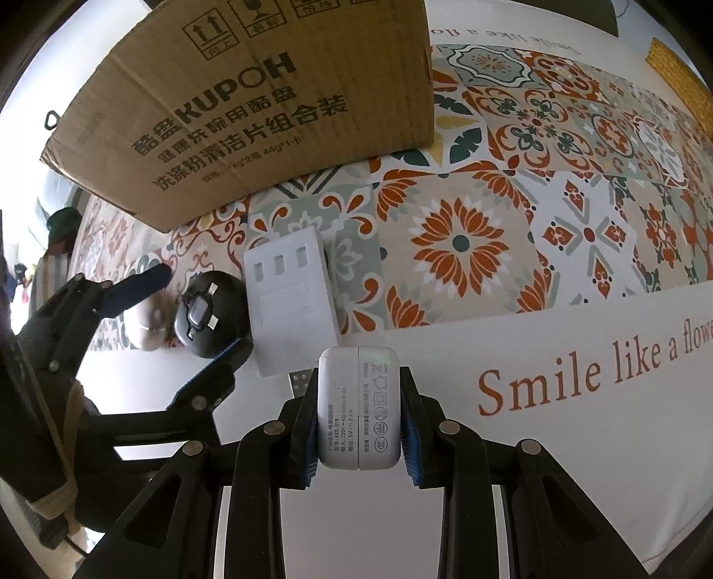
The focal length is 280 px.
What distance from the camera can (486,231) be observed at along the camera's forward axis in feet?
0.458

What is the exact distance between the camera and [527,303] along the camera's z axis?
0.128m

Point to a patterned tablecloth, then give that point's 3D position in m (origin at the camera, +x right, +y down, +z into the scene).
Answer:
(490, 222), at (0.074, -0.048, 0.140)

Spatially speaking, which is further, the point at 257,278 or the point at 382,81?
the point at 257,278

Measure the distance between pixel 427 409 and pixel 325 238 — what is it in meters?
0.114

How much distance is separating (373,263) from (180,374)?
0.531 ft

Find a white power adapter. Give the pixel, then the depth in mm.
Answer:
(356, 401), 85 mm

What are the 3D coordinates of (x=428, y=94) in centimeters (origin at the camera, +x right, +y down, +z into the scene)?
(3.6, -11.2, 11.0)

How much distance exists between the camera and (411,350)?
138mm

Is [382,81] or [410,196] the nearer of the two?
[382,81]

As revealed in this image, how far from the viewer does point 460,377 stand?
0.130 metres

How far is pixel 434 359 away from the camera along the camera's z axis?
0.134 metres

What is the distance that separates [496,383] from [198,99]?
20.6 centimetres

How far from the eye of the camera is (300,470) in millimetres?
63

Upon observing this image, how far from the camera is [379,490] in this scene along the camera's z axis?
12.7 cm

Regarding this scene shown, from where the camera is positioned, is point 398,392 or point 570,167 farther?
point 570,167

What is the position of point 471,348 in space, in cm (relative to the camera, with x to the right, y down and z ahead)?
(5.6, 2.1, 13.1)

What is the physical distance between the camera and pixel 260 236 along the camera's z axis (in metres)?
0.172

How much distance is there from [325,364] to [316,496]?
0.337 ft
